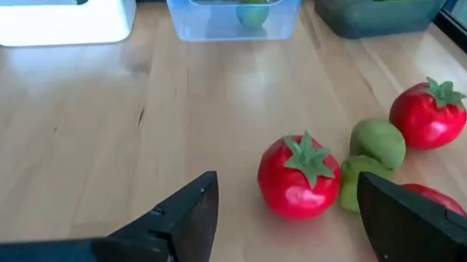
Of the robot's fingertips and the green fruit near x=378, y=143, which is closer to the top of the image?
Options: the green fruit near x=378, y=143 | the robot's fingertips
the green fruit near x=378, y=143
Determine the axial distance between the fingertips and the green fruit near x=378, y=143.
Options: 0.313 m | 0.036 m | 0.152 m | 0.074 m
0.152 m
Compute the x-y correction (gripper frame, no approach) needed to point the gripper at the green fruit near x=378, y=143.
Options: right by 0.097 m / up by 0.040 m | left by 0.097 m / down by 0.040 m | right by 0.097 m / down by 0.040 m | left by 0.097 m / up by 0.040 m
right by 0.097 m / down by 0.040 m
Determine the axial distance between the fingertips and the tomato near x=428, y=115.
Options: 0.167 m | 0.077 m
0.167 m
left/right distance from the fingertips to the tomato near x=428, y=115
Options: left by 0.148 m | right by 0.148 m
right by 0.148 m
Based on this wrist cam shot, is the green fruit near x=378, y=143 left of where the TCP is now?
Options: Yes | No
No
